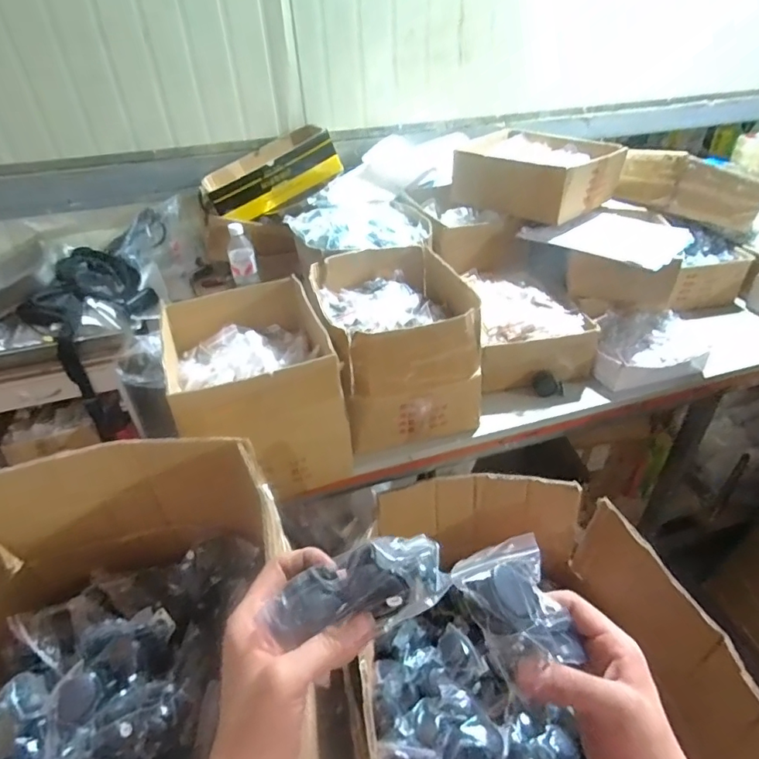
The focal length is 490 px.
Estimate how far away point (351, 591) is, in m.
0.305
